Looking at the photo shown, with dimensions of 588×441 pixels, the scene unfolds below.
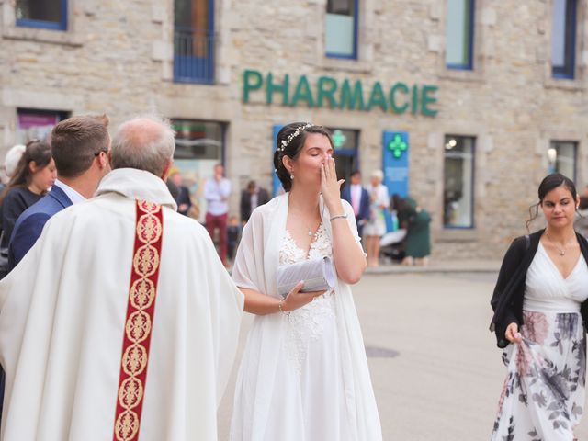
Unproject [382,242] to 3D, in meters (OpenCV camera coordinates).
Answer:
(1.91, 0.47, 20.61)

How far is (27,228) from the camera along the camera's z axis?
13.1 ft

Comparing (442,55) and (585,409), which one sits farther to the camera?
(442,55)

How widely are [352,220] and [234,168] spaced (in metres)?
15.3

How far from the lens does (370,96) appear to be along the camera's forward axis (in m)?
21.1

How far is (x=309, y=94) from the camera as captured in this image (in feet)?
66.5

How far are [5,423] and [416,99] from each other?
1903 centimetres

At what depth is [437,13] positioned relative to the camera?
2194cm

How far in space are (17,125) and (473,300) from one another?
8.79 metres

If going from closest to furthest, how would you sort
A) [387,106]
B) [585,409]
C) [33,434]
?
[33,434] < [585,409] < [387,106]

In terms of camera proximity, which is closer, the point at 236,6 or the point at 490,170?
the point at 236,6

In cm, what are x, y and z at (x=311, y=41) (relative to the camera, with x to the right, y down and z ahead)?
(38, -378, 2023)

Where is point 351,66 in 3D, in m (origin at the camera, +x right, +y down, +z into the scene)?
(1.25, -3.36, 20.84)

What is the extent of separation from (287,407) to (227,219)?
15.3 m

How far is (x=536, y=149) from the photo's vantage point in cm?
2370

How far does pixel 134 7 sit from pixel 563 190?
14229 mm

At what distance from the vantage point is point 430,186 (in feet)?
72.1

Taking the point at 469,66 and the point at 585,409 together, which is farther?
the point at 469,66

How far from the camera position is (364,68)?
68.9ft

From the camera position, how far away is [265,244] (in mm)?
4199

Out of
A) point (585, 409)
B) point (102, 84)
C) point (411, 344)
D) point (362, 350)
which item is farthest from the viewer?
point (102, 84)

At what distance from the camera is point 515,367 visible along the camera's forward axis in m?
5.53

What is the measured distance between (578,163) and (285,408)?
22.0 m
